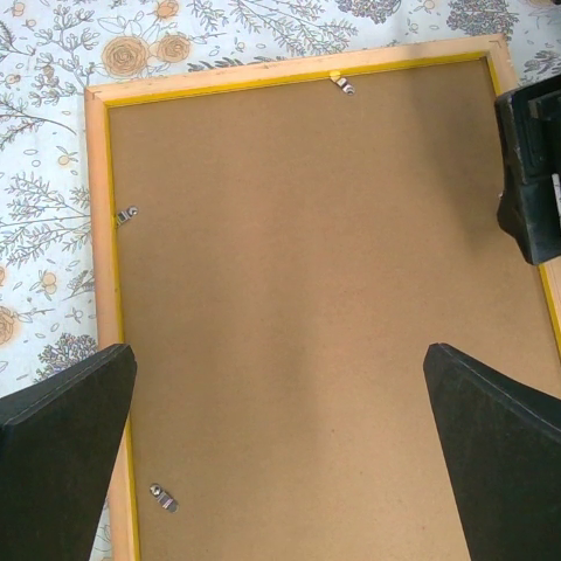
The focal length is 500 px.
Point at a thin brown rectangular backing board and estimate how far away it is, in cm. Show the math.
Location: (319, 256)
Edges: (126, 336), (545, 303)
Size in the image = √((545 - 126)² + (336 - 303)²) = 420 px
True size ≈ 30.9 cm
Depth = focal length · true size / size in the image = 500 · 30.9 / 420 = 36.8 cm
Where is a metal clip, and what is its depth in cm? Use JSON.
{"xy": [124, 216], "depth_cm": 38.7}
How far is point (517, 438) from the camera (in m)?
0.091
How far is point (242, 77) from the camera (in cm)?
40.7
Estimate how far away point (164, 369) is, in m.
0.363
